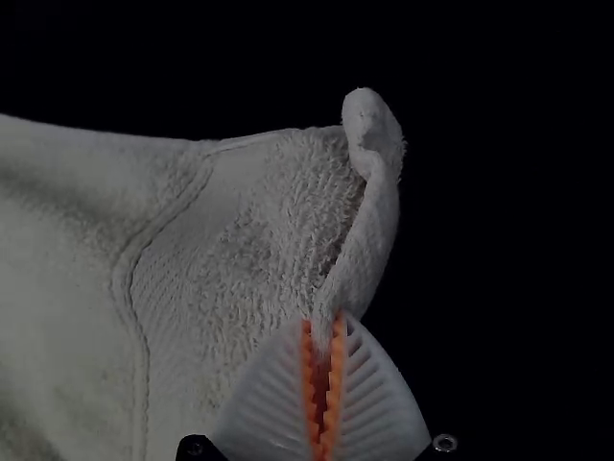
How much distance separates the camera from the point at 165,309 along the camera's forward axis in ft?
0.52

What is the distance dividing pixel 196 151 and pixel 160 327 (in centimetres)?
5.9

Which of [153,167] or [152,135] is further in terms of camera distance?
[152,135]

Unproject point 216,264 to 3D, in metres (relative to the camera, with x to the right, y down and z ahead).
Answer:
(-0.029, 0.007, 0.156)

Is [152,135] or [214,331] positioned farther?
[152,135]

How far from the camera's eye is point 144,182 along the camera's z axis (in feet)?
0.56

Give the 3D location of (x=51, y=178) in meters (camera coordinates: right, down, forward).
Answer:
(-0.099, -0.024, 0.177)

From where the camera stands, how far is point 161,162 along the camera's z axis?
0.560ft

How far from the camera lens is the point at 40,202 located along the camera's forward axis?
0.18 meters

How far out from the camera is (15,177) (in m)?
0.18

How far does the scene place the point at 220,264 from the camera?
15.6 cm

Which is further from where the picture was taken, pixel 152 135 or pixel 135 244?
pixel 152 135

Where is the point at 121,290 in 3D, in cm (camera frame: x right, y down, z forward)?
(-6.3, 1.6, 16.4)

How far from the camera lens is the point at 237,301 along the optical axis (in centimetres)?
14.9

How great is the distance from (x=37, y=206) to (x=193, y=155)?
6.7cm

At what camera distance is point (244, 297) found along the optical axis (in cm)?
14.8

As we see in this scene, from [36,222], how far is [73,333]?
1.81 inches

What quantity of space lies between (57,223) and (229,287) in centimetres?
7.6

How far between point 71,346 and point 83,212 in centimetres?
4.8

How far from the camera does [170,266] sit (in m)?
0.16

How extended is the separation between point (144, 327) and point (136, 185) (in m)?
0.05
